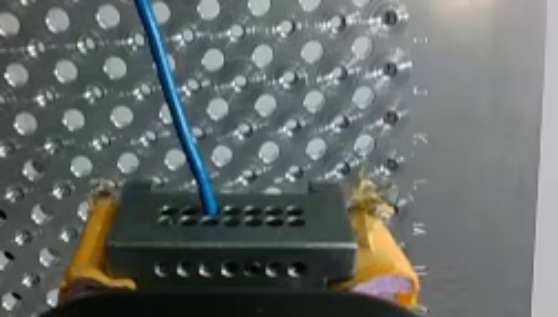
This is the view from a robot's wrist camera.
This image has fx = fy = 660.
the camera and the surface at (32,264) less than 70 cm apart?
yes
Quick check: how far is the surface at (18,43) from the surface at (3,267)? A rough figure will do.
About 10 cm apart.
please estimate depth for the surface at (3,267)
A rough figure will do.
The camera is 29 cm from the surface at (3,267).
